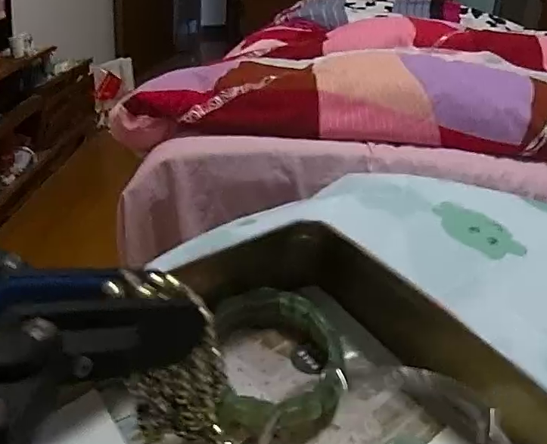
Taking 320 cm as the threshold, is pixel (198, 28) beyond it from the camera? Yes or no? yes
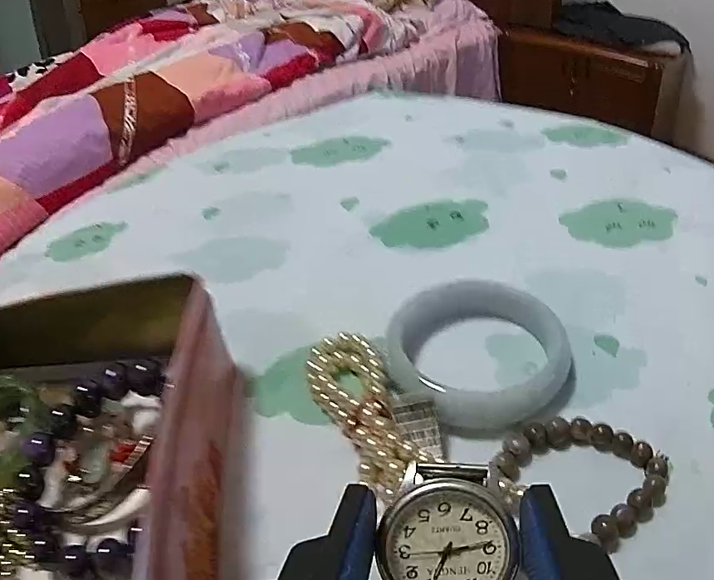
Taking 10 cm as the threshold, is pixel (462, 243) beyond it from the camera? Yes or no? yes
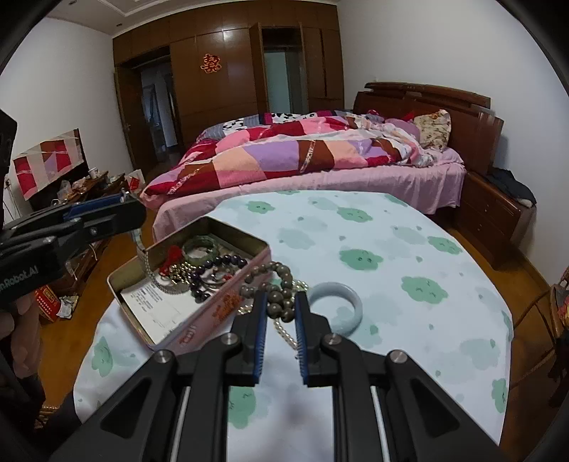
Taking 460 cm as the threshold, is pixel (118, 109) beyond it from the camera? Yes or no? no
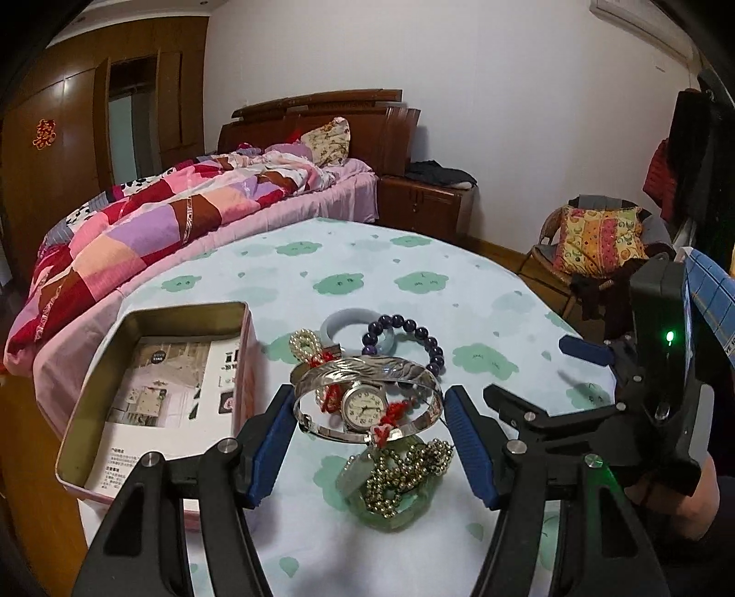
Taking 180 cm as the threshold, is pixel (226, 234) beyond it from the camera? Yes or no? no
